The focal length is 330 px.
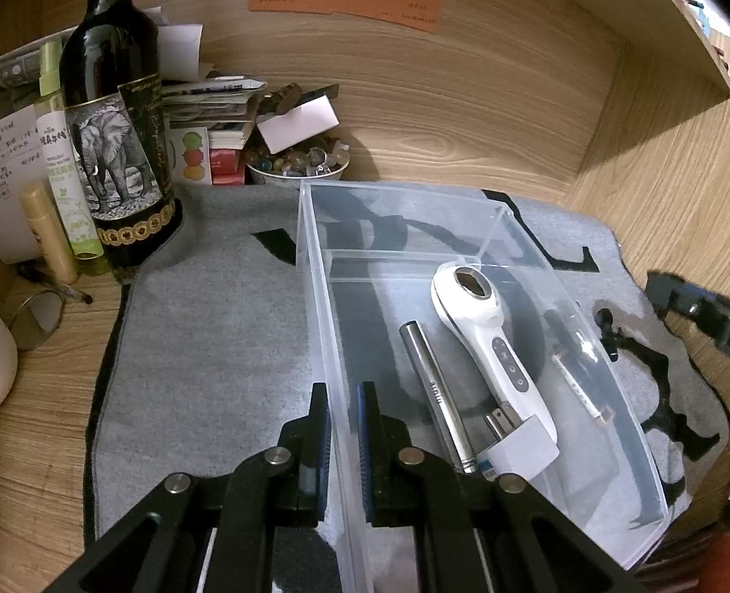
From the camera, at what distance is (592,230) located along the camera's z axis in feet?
1.307

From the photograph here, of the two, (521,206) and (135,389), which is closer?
(135,389)

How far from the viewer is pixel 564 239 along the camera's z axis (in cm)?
39.1

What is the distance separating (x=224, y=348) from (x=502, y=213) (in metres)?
0.228

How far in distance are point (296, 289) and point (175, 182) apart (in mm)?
153

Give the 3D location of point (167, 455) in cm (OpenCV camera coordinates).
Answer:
(-10.7, 8.6, 13.8)

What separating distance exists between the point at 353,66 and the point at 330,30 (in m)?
0.053

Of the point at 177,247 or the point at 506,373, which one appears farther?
the point at 177,247

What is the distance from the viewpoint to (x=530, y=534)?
0.156 feet

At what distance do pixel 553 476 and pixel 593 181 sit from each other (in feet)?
1.576

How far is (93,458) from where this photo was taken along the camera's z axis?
0.122 metres

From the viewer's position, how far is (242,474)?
6.6cm

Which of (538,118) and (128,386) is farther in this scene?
(538,118)

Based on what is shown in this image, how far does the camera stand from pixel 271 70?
0.937 feet

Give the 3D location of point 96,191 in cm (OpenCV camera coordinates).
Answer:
(-17.3, -7.2, 15.0)

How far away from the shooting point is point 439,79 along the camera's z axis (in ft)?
1.083

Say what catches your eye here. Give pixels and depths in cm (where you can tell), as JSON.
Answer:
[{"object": "thin syringe-like stick", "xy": [576, 387]}, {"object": "metal tube", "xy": [433, 387], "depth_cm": 18.4}, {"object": "clear plastic bin", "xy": [324, 307]}, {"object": "wine bottle", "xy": [118, 127], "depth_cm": 13.1}]

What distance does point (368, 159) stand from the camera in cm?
39.4
